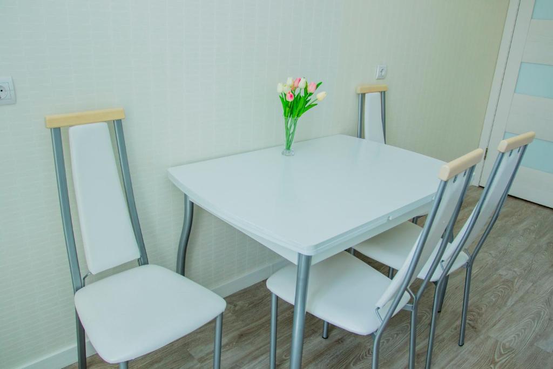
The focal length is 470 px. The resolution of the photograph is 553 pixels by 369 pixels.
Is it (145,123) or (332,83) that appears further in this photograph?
(332,83)

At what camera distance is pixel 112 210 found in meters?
1.58

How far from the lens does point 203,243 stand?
2129 mm

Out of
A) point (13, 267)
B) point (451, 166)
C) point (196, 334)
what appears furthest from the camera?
point (196, 334)

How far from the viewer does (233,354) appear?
193cm

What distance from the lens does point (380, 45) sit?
8.61 ft

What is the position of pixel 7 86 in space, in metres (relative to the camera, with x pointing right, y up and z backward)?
(-0.80, 0.29, -1.40)

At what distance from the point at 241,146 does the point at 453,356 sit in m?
1.30

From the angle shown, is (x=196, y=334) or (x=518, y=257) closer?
(x=196, y=334)

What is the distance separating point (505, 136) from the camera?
12.5 ft

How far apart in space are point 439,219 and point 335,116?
4.16 ft

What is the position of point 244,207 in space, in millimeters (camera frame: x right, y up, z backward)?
(-105, -74, -1528)

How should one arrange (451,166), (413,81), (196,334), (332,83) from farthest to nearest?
(413,81), (332,83), (196,334), (451,166)

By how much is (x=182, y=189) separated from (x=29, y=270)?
0.59m

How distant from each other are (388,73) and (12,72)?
2018mm

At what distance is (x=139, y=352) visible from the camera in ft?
4.19

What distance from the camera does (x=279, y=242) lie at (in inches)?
53.4

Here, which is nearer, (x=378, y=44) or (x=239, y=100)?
(x=239, y=100)

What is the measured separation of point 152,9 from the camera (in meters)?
1.65

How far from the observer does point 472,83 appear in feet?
11.6

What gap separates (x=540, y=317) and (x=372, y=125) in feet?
4.20

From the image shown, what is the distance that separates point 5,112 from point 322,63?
4.72 ft

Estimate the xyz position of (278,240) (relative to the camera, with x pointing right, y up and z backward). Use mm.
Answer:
(5, -162, -1357)
